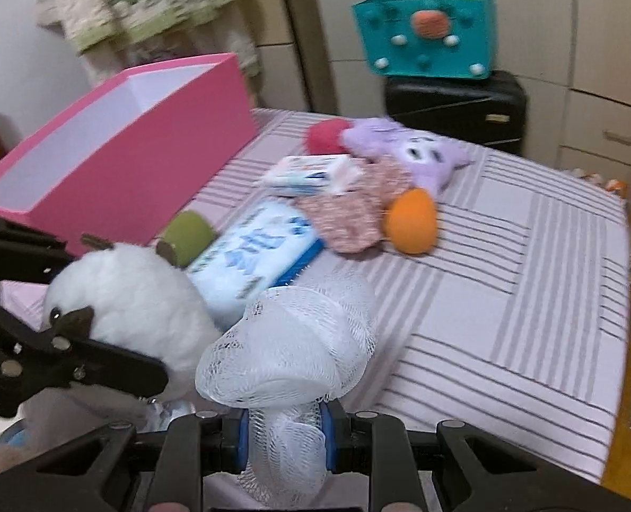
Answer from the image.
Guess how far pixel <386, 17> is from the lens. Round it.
77 cm
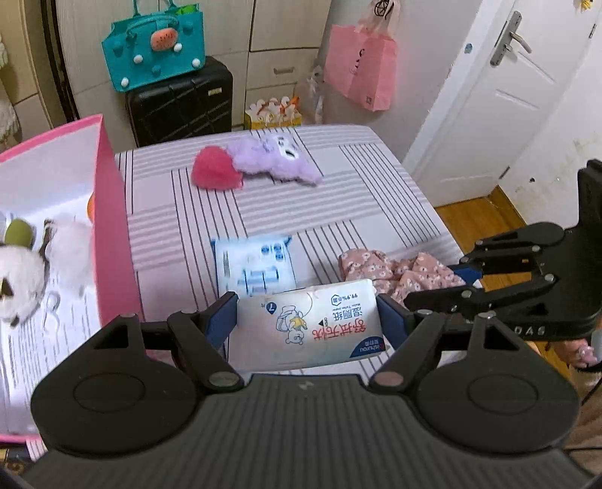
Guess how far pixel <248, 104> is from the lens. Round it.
117 cm
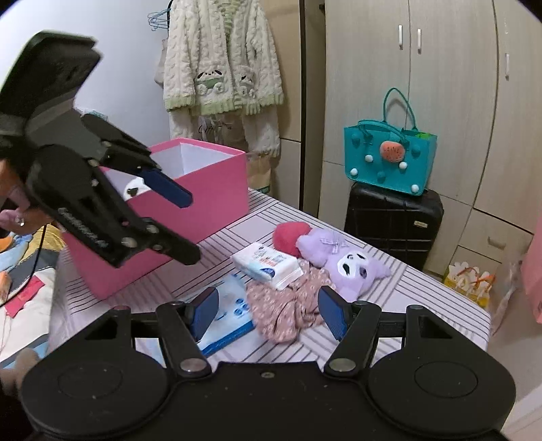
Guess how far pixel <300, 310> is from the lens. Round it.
23 cm
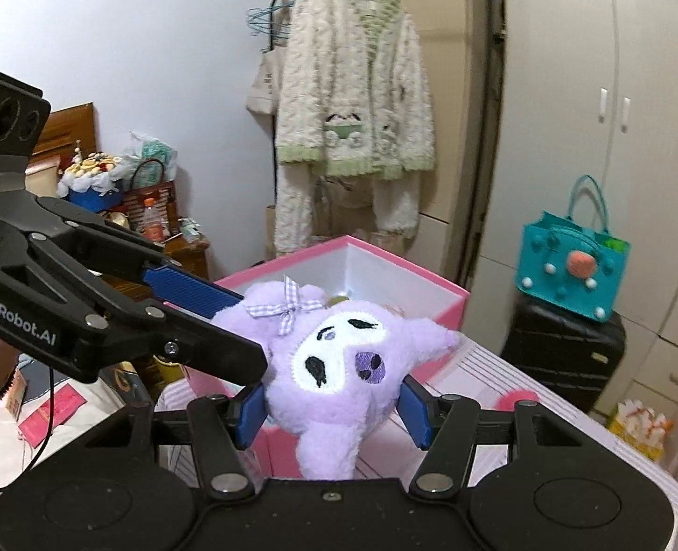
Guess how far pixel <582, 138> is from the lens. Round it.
76 cm
